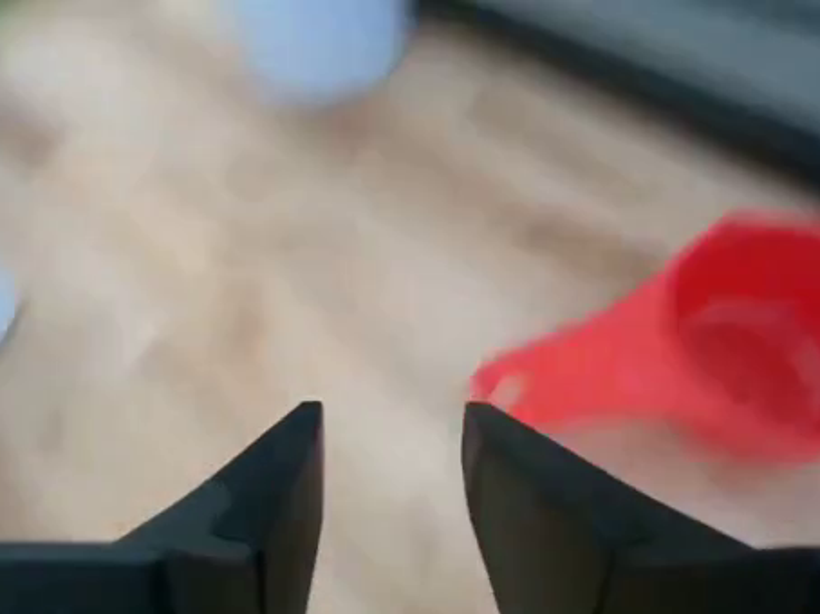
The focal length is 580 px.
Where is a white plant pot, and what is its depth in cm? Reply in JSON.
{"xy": [322, 44], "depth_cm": 28.5}
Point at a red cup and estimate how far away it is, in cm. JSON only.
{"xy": [752, 351], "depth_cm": 22.3}
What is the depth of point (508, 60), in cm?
31.7
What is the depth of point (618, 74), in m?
0.287
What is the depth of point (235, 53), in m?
0.353
